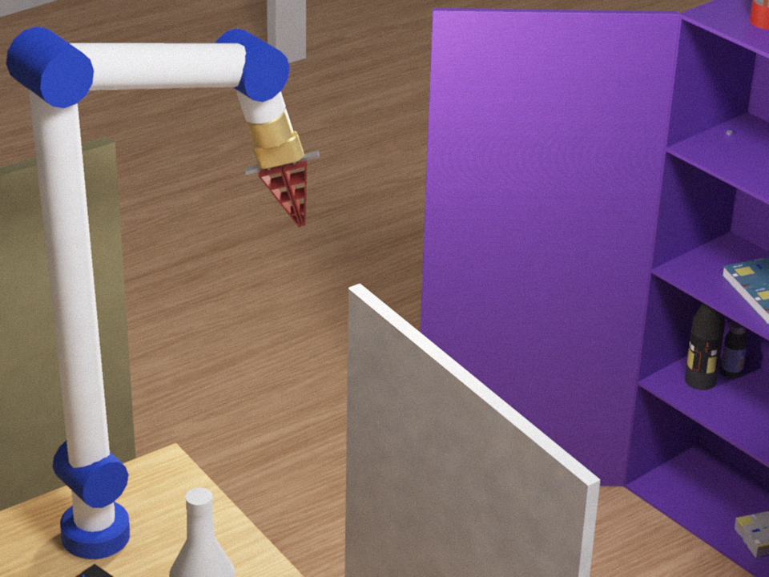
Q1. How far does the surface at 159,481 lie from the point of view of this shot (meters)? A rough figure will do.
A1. 2.6

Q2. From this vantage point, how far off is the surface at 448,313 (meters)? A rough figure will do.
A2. 3.4

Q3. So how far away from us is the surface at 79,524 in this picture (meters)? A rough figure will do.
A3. 2.4

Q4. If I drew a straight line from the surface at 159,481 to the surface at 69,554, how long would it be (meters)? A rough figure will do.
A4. 0.2

